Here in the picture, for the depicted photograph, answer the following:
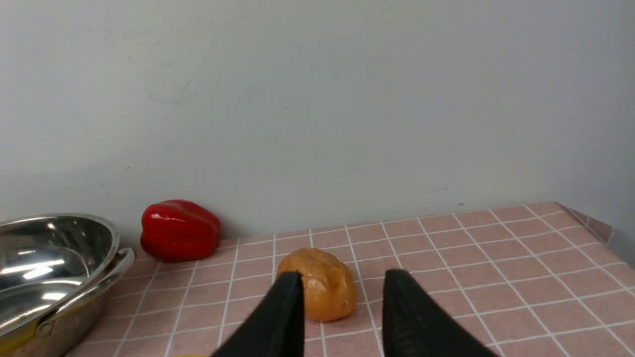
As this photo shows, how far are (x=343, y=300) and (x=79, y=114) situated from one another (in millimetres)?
401

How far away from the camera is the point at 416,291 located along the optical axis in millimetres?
101

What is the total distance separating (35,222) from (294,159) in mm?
330

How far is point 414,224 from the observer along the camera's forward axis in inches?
24.15

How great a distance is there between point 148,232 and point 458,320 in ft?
1.238

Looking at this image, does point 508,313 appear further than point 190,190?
No

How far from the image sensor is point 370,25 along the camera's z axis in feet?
1.758

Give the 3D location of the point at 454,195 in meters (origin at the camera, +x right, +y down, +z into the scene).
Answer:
(0.177, 0.012, 0.628)

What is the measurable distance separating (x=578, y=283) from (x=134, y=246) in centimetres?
55.4

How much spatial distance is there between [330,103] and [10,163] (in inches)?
16.36

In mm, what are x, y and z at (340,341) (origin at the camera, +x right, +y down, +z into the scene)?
(12, 143, 415)

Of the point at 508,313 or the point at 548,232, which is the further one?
the point at 548,232

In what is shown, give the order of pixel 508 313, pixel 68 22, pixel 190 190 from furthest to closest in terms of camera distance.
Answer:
pixel 190 190, pixel 68 22, pixel 508 313

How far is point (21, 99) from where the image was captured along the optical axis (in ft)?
1.792

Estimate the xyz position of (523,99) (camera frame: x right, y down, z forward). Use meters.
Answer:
(0.251, -0.112, 0.578)

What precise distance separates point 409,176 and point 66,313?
423 mm

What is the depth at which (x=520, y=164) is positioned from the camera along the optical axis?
614mm

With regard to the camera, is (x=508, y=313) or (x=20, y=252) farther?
(x=20, y=252)

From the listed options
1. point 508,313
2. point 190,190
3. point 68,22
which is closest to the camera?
point 508,313

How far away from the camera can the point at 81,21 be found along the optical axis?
518 mm

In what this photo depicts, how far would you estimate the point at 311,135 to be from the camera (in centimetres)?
58.4

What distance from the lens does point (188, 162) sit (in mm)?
591

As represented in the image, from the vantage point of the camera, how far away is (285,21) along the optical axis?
0.530 m
